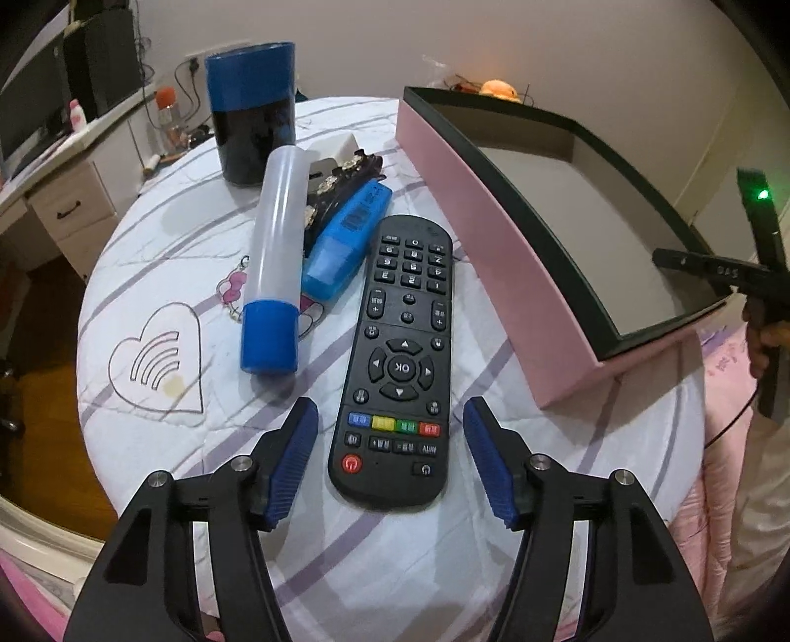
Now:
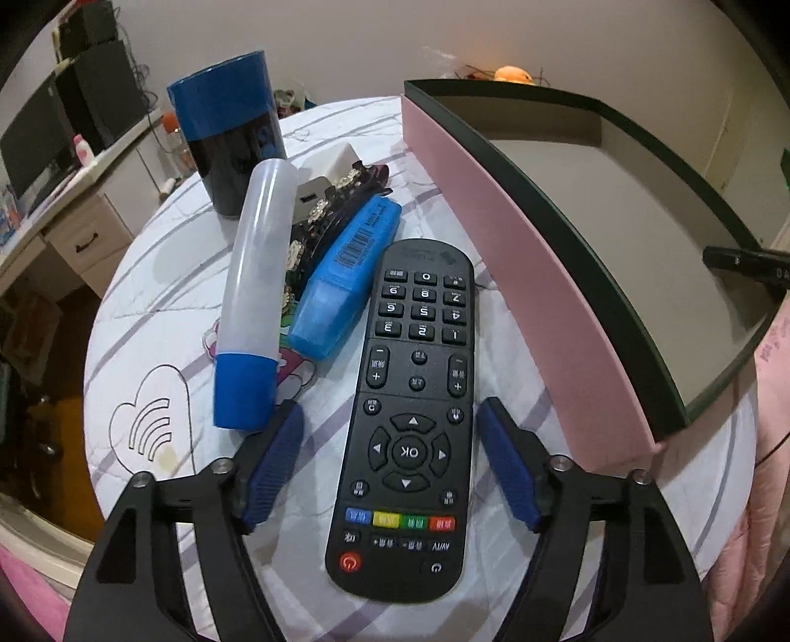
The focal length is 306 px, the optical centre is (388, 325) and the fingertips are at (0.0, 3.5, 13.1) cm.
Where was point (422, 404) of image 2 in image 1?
[412, 332]
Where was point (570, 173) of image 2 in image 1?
[544, 181]
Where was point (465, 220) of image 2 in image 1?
[446, 208]
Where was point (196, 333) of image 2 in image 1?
[209, 278]
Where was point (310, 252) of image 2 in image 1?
[321, 216]
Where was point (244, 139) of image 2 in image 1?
[264, 117]
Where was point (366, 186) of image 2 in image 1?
[365, 171]
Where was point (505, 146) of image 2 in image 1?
[489, 153]
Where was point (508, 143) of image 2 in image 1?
[491, 150]
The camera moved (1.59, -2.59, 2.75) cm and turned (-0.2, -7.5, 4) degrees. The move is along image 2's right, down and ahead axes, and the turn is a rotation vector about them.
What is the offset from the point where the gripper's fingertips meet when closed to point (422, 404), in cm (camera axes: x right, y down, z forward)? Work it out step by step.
Same point in image 1: (412, 332)
Lens distortion: small
Without the rotation = (412, 332) rotated by (0.2, 7.5, -4) degrees = (453, 328)
Parallax in y = 328 − 404 = -76 px
Pixels from centre = 328 − 325 = 3 px
Depth = (focal length × move down − pixels from centre × move ahead) ÷ parallax = (306 × (-2.59) − 3 × 2.75) ÷ (-76) = (-792.54 − 8.25) ÷ (-76) = -800.79 ÷ (-76) = 10.5 cm
Right of the camera = (x − centre x) × depth ÷ focal length = (422 − 388) × 10.5 ÷ 306 = 1.2 cm
Down from the camera = (y − centre y) × depth ÷ focal length = (404 − 325) × 10.5 ÷ 306 = 2.7 cm
From the fingertips = (right, down, depth) − fingertips = (1.2, 2.7, 10.5) − (0.0, 3.5, 13.1) = (1.2, -0.8, -2.6) cm
Would the fingertips close on that exact spot? maybe
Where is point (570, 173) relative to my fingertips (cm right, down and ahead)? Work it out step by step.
Same point in image 1: (544, 181)
Lens distortion: too large to triangulate
Depth ≈ 20.5 cm
Right of the camera ≈ 15.7 cm
Down from the camera ≈ -13.2 cm
From the fingertips = (right, down, depth) − fingertips = (15.7, -13.2, 20.5) − (0.0, 3.5, 13.1) = (15.7, -16.7, 7.4) cm
Would the fingertips close on that exact spot? no
